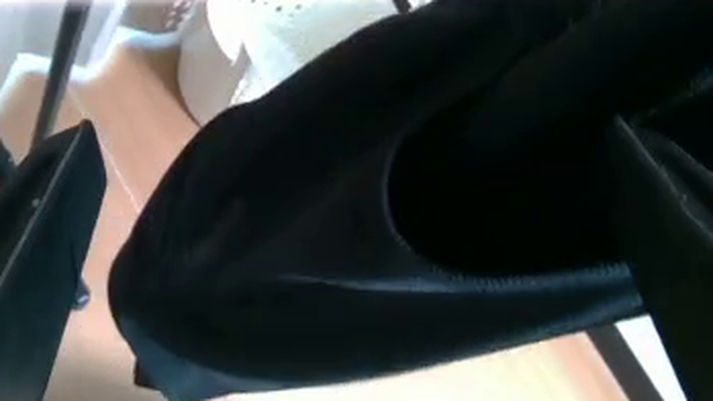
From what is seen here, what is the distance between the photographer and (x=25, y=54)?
1131mm

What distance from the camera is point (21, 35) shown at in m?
1.062

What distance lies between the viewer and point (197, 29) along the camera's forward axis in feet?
3.845

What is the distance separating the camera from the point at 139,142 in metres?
1.247

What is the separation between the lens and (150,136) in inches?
49.69

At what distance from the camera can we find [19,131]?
1.133 metres

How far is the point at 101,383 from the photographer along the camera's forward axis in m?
1.071

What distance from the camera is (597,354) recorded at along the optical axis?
1637mm
